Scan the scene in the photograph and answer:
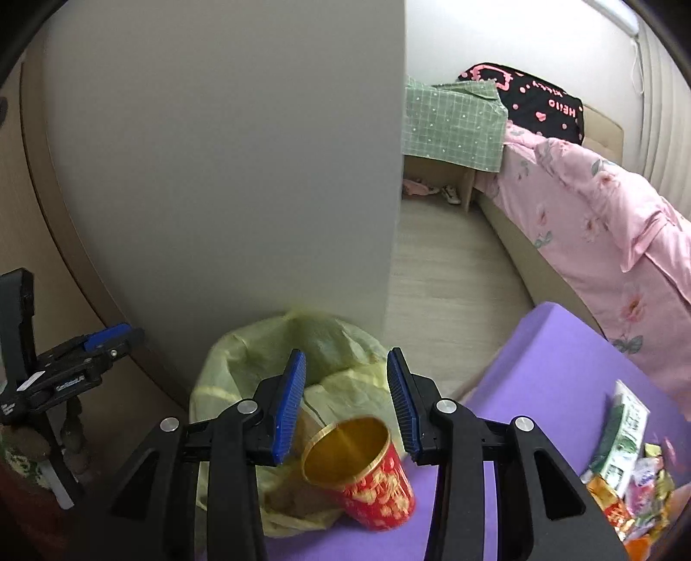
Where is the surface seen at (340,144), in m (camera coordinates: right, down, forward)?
(-0.004, -0.116, 0.191)

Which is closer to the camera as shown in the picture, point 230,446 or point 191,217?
point 230,446

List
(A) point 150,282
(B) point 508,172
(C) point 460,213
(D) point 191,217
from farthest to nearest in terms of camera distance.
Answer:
(C) point 460,213 → (B) point 508,172 → (A) point 150,282 → (D) point 191,217

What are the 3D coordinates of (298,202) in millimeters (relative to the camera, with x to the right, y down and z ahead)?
(-43, -80, 229)

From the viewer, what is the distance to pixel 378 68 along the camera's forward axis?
144 millimetres

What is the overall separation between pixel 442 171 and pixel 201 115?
1.92m

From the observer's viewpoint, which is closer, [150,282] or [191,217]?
[191,217]

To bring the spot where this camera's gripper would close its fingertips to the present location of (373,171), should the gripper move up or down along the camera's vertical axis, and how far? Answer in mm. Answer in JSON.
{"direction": "up", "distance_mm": 135}

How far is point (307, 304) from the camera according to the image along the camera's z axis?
0.32m

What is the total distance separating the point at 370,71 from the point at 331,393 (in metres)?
0.29

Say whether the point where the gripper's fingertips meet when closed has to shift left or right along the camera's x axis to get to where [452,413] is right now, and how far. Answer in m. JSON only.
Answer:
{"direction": "right", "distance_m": 0.032}

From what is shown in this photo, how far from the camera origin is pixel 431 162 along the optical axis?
1.72m

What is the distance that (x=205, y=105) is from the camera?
0.542 feet

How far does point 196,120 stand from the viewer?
174mm

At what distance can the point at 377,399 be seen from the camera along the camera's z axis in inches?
9.40

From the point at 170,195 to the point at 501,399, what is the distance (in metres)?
0.42

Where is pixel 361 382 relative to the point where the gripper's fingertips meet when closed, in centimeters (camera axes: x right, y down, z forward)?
(1.5, 5.7, 13.2)

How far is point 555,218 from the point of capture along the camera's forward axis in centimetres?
77.6

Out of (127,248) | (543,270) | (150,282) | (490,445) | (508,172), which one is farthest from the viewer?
(508,172)

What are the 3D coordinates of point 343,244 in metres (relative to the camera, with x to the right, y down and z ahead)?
(-0.002, -0.045, 0.257)

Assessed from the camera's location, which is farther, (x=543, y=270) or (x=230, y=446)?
(x=543, y=270)

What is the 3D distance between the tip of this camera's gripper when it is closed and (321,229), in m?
0.15

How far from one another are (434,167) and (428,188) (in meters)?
0.17

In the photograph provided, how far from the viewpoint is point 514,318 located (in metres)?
0.95

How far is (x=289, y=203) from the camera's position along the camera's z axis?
0.23 metres

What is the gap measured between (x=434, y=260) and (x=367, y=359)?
3.564 ft

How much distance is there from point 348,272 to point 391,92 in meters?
0.18
